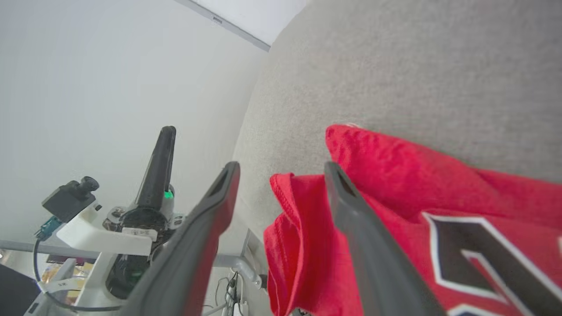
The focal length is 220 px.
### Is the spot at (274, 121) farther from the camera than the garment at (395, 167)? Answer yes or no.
yes

